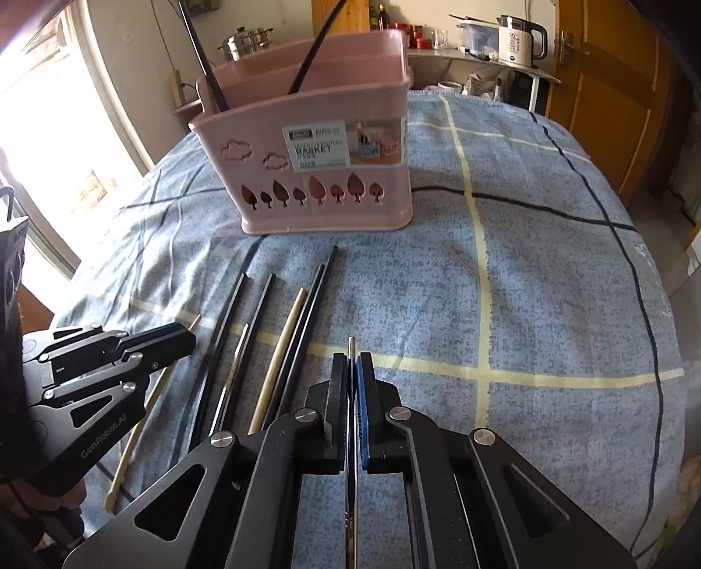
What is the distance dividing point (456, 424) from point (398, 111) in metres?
0.172

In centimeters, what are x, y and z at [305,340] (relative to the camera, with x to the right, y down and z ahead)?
(-2.6, 2.7, 15.7)

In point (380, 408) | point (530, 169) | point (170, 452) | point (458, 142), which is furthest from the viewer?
point (458, 142)

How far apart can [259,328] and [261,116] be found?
134 mm

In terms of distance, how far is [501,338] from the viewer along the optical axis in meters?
0.137

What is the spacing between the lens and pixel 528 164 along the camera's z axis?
0.228 metres

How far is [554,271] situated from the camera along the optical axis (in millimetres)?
153

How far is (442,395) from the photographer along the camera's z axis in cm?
12.8

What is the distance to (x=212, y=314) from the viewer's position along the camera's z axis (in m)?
0.178

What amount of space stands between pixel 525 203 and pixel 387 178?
0.136 m

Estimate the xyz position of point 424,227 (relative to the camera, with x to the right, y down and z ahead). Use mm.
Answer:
(56, -49, 193)

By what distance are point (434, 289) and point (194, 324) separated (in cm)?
16.9

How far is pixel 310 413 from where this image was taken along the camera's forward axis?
79 millimetres

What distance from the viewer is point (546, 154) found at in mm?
241

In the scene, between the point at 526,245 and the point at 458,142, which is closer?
the point at 526,245

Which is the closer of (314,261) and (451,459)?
(451,459)

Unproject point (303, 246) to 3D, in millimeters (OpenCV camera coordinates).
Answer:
(-34, -36, 199)

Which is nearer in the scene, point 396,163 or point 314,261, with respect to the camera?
point 396,163

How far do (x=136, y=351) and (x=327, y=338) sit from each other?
117 millimetres

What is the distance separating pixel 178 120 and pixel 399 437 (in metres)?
1.697

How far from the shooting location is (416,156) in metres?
0.249

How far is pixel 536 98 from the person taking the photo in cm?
68.0

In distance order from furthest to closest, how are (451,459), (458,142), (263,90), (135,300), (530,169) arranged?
(458,142) > (530,169) > (135,300) > (263,90) > (451,459)
